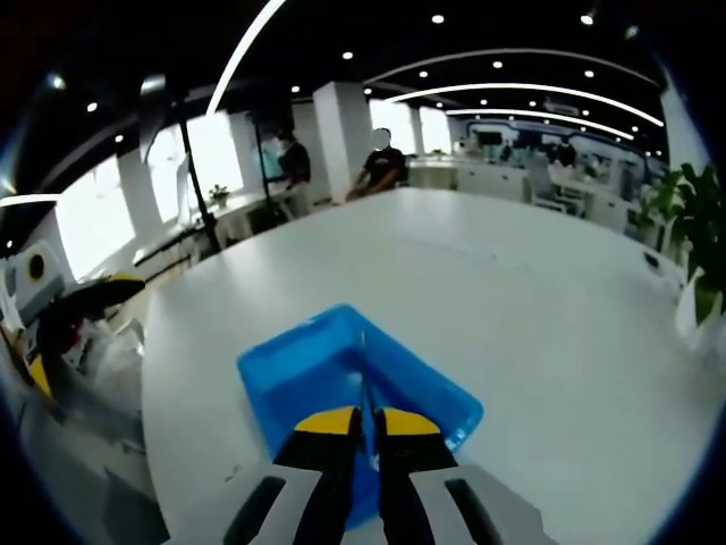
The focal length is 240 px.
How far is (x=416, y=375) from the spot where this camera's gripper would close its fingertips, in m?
0.056

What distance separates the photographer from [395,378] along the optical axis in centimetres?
19.9

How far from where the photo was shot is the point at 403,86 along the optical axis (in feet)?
11.359

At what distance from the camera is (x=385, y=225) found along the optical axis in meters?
0.619

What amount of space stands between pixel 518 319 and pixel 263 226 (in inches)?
101.34

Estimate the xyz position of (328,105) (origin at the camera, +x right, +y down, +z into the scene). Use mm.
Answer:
(-613, -3022, 3010)

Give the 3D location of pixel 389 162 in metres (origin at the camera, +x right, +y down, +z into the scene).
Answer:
(0.231, -1.257, 2.114)

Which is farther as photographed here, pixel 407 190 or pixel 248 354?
pixel 407 190

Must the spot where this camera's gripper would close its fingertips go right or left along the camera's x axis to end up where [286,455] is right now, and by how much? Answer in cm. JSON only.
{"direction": "left", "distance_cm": 2.8}

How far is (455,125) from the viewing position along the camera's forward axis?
4.941 m

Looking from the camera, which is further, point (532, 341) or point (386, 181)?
point (386, 181)

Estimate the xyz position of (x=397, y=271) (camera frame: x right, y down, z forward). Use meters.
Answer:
(0.052, -0.031, 0.396)

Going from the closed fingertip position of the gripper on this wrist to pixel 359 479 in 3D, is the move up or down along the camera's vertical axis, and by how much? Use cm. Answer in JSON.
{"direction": "down", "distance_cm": 7.6}

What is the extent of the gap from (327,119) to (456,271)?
13.357 feet

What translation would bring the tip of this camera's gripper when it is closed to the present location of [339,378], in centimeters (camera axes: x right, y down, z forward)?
(-3.0, 2.4, 9.8)

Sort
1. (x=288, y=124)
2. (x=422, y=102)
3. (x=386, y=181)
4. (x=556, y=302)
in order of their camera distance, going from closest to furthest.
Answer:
(x=556, y=302) < (x=288, y=124) < (x=386, y=181) < (x=422, y=102)

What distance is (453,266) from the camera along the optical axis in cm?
39.0

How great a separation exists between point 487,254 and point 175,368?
55.6 cm

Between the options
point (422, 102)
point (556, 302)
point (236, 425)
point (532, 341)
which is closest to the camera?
point (236, 425)

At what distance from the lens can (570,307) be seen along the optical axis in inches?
9.91

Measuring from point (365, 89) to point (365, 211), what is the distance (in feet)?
14.794

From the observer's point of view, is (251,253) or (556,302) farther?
(251,253)

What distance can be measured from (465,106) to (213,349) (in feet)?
22.646

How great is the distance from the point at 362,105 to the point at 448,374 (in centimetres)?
438.1

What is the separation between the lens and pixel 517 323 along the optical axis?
25.2cm

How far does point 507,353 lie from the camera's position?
0.217 meters

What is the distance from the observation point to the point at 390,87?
3.495 m
